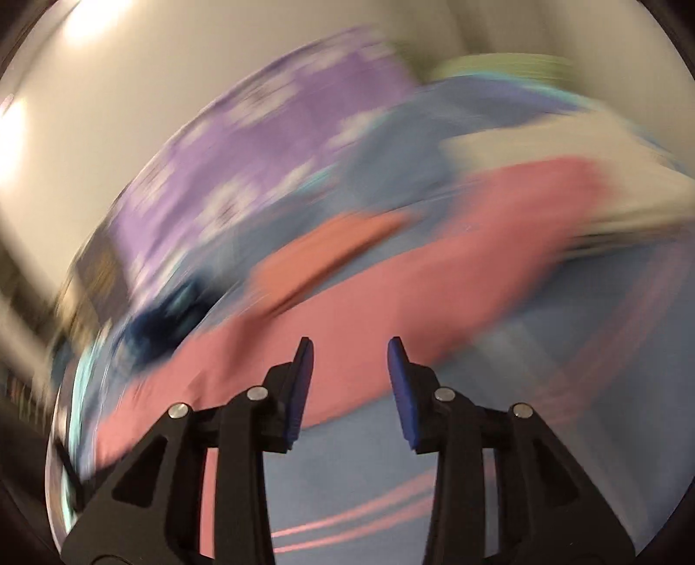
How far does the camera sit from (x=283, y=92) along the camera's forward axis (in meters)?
0.824

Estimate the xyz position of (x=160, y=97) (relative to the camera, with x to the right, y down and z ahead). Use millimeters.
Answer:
(-842, -801, 772)

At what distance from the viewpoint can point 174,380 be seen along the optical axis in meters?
0.299

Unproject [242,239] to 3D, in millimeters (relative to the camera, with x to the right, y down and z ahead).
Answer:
(-255, -89, 608)

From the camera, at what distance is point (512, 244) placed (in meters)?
0.153

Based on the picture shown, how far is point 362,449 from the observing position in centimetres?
14.5

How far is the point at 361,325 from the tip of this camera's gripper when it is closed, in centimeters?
7.0

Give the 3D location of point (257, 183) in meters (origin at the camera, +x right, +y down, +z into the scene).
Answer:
(-0.324, -0.332, 0.883)

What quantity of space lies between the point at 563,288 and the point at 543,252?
2.8 centimetres

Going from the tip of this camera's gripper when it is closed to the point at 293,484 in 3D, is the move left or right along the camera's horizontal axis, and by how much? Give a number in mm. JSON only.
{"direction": "left", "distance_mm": 40}

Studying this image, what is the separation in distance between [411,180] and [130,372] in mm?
725

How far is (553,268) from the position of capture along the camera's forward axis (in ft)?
0.475

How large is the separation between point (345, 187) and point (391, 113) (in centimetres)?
23.5

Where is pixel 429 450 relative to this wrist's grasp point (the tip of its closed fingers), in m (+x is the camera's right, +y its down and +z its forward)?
(0.022, 0.014, -0.066)

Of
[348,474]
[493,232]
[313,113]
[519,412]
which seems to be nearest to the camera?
[519,412]

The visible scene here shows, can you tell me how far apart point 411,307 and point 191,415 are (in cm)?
14.8

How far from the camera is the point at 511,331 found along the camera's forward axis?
140 millimetres

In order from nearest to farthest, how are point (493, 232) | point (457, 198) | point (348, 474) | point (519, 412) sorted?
point (519, 412), point (348, 474), point (493, 232), point (457, 198)

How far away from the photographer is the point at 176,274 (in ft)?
2.347

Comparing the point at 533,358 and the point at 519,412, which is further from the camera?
the point at 533,358

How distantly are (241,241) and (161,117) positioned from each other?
87.5cm

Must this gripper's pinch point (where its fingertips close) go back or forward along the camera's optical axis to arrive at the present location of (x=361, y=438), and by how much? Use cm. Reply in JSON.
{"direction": "forward", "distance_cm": 2.1}

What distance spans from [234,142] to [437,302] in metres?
0.985

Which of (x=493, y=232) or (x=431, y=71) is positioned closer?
(x=493, y=232)

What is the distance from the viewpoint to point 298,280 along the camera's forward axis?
28.3 centimetres

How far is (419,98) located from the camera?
523mm

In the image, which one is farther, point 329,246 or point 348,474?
point 329,246
